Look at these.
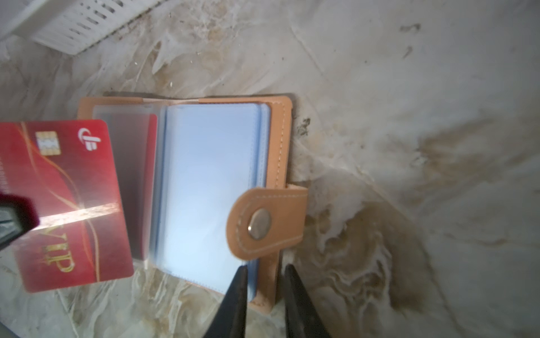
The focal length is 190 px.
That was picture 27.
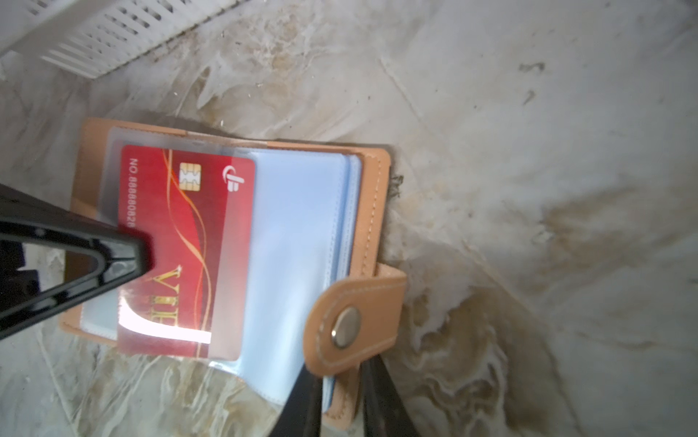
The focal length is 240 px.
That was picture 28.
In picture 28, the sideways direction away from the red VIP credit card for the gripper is right.
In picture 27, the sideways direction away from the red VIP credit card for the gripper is right.
